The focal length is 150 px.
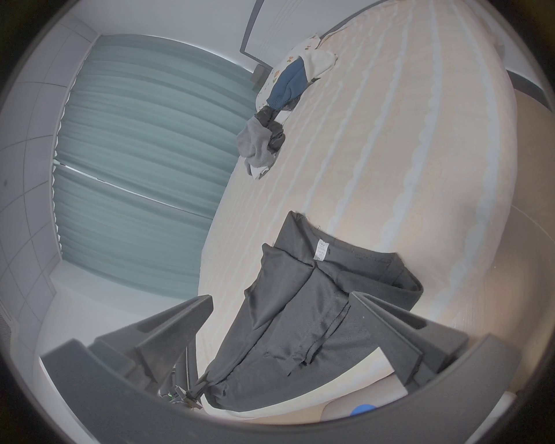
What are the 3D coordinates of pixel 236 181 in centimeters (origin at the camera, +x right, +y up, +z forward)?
(-27.2, 26.9, 95.5)

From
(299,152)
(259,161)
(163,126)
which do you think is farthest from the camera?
(163,126)

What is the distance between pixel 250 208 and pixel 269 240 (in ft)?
0.691

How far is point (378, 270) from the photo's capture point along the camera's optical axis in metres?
0.124

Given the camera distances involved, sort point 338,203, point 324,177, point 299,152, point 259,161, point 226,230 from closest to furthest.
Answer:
point 338,203
point 324,177
point 299,152
point 259,161
point 226,230

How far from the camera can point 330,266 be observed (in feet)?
0.563

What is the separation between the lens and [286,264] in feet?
0.774

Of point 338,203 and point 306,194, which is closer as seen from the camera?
point 338,203

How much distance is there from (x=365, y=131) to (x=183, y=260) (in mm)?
2249

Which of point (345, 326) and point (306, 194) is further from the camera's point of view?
point (306, 194)

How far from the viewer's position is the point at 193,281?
2.019 meters

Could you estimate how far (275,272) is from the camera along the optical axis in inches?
10.17

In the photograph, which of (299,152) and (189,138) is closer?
(299,152)

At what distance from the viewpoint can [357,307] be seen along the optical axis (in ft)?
0.254

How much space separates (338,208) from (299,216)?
7.6 centimetres

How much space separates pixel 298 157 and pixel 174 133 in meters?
1.567

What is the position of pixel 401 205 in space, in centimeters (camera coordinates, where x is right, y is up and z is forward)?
(12.6, 1.7, 12.5)

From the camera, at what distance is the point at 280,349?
17.2cm

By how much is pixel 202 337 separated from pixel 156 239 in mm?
1495

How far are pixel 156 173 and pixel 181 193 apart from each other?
0.354 metres

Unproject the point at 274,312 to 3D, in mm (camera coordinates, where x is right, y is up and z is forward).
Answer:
(-4, -146, 222)

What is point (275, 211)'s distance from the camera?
1.148 feet

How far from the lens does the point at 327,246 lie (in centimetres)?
19.4
